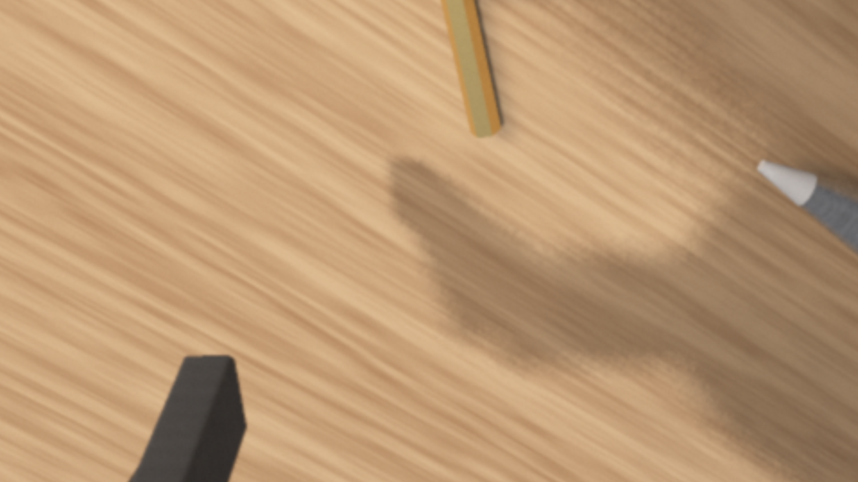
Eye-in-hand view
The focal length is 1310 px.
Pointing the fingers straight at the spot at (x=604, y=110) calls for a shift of 8 millimetres to the left and 1 millimetre up.
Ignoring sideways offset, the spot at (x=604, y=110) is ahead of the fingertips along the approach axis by 65 millimetres.
